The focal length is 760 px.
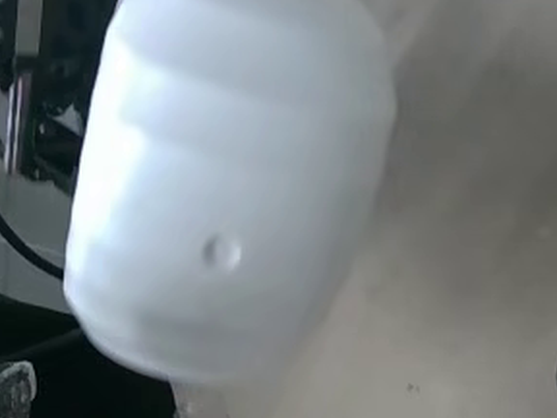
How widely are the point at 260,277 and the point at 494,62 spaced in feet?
0.389

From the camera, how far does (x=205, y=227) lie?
0.107m

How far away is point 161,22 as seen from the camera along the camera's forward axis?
0.356ft

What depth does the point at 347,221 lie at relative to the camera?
0.369 ft

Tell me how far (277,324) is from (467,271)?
83 mm

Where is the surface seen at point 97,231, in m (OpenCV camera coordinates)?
(-0.026, 0.003, 0.109)

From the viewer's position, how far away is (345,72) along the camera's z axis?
111 millimetres

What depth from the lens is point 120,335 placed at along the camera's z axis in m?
0.111

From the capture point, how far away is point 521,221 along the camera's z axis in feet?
0.573

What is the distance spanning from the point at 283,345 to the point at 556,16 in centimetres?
11.8

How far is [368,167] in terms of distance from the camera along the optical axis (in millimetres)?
112

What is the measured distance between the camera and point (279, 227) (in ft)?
0.354

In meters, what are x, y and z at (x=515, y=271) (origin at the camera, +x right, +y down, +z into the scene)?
(0.053, 0.014, 0.171)

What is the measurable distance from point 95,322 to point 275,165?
0.035 meters

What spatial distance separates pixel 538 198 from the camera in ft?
0.568

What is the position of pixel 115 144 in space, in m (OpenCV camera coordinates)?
(-0.023, -0.009, 0.108)

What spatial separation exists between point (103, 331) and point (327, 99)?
0.047 m
